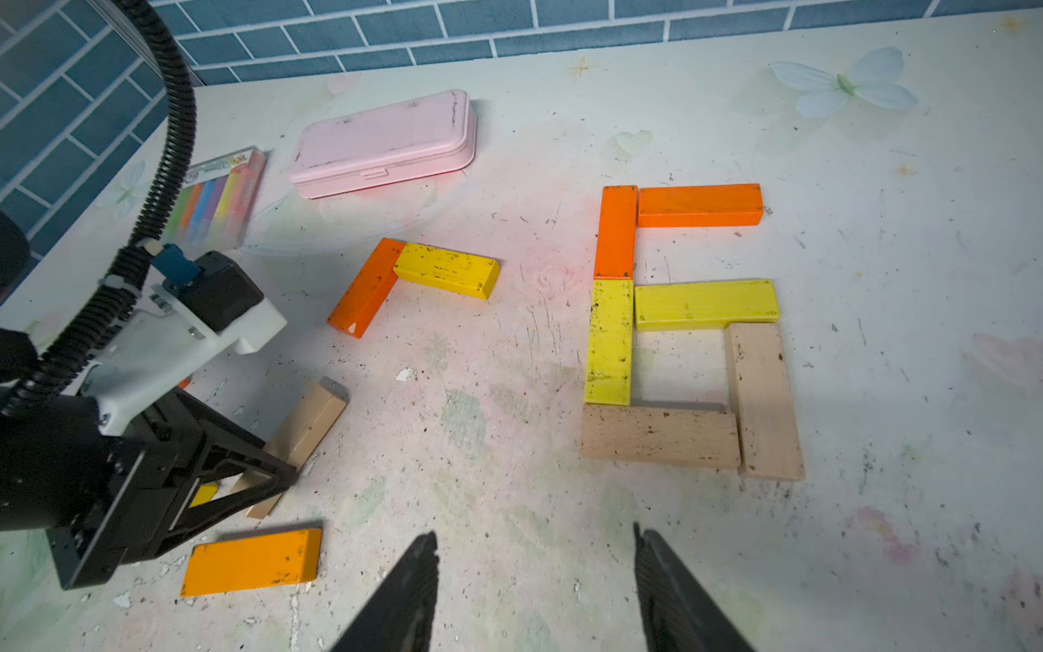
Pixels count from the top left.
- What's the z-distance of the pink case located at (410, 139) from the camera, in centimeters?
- 36.9 centimeters.
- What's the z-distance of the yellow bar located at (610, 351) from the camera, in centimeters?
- 24.8 centimeters.
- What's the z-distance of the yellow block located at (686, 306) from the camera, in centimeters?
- 25.2 centimeters.
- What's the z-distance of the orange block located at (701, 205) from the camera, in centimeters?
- 28.6 centimeters.
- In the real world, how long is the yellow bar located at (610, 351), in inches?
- 3.4 inches.
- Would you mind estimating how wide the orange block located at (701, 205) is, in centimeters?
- 3.0 centimeters.
